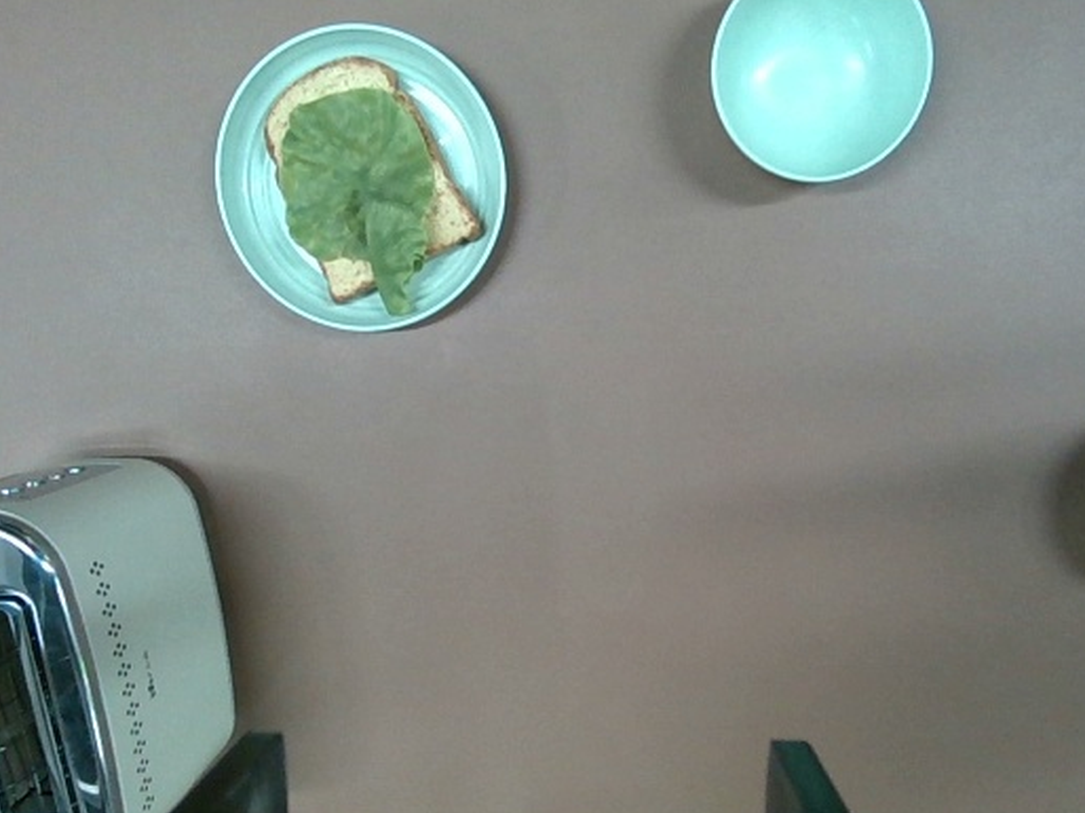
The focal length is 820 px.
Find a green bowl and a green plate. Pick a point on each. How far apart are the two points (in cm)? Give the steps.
Green bowl: pixel (822, 49), depth ~ 53.8 cm
Green plate: pixel (452, 106), depth ~ 55.2 cm
Difference in the image plane ~ 24.9 cm
Depth difference = 55.2 - 53.8 = 1.4 cm
Distance = sqrt(difference in the image plane**2 + depth difference**2) = sqrt(24.9**2 + 1.4**2) = 24.9 cm
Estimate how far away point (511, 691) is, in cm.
65.3
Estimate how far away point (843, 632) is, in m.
0.632
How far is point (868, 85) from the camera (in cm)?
53.4
